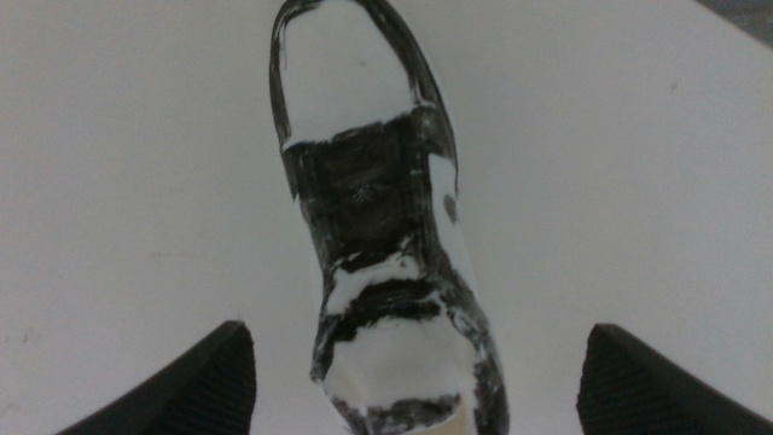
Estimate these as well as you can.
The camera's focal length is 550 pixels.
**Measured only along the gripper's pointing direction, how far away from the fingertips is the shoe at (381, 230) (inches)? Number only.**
1.7

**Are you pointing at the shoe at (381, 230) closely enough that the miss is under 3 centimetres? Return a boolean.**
True

